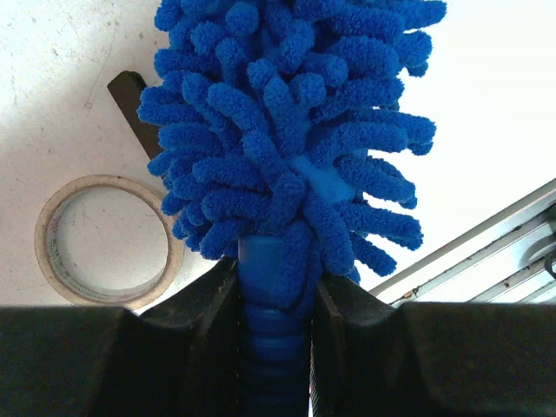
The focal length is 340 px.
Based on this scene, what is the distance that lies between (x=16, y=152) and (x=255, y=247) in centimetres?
20.1

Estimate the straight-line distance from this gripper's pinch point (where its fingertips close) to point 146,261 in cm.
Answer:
12.0

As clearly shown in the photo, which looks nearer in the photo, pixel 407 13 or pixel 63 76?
pixel 407 13

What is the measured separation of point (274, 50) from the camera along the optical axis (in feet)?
0.335

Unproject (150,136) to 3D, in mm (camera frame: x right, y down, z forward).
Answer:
(-79, -44, 211)

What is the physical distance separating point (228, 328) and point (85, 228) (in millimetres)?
182

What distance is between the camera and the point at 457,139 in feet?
0.743

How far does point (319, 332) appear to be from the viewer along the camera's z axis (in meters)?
0.093

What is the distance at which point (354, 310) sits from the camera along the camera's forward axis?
0.076 meters

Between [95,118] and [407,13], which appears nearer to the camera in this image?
[407,13]

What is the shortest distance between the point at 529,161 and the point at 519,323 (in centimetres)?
25.1

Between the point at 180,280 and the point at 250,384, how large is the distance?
0.141 m

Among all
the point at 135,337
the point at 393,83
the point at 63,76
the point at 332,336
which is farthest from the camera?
the point at 63,76

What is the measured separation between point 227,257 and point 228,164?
0.115 feet

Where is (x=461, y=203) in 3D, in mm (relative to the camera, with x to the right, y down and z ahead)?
(126, -3, 233)

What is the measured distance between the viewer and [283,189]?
0.100 meters

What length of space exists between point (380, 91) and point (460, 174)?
0.532 feet

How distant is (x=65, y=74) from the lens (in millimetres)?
211

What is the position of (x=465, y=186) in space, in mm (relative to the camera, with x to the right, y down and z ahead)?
(128, -15, 231)

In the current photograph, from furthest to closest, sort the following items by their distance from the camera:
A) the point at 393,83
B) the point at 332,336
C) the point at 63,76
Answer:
the point at 63,76 → the point at 393,83 → the point at 332,336

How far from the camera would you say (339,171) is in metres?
0.109

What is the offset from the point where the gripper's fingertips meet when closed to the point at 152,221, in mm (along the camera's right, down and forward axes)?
(-81, -9, 76)

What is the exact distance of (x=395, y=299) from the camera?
0.242 m

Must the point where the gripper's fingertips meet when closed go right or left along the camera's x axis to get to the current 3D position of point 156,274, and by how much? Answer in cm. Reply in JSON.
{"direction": "left", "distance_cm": 8.1}

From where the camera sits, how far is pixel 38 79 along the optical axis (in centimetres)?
21.1

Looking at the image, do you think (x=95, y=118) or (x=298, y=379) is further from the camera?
(x=95, y=118)

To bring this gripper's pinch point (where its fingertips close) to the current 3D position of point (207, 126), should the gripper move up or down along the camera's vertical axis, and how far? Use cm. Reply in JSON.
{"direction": "up", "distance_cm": 4.5}
